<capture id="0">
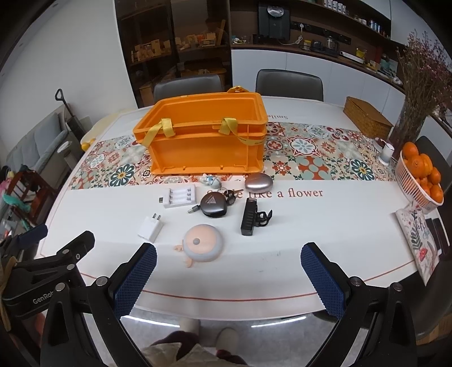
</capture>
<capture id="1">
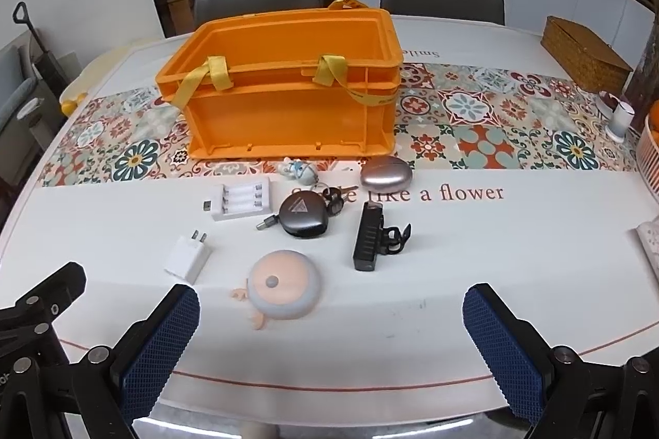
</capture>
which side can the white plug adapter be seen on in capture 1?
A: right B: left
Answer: B
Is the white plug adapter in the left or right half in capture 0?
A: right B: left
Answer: B
